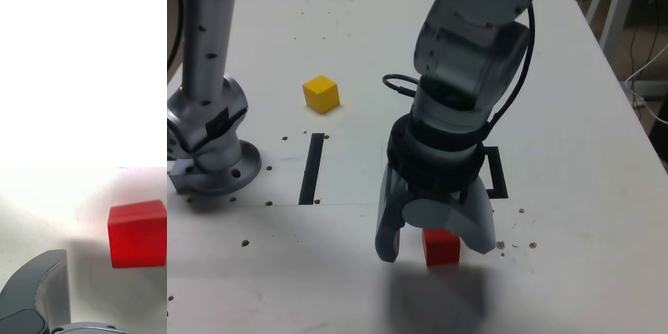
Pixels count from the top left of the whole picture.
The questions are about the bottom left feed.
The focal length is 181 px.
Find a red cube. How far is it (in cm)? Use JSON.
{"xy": [138, 233], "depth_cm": 12.9}
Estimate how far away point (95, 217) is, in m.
0.168
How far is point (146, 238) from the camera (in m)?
0.129
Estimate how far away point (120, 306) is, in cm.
22.2
